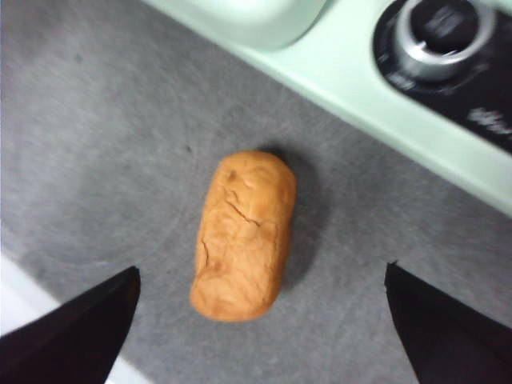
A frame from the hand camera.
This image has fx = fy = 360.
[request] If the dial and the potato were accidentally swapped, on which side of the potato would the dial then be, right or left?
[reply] left
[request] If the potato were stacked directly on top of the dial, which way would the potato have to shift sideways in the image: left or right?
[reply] right
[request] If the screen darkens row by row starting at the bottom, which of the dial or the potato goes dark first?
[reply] the potato
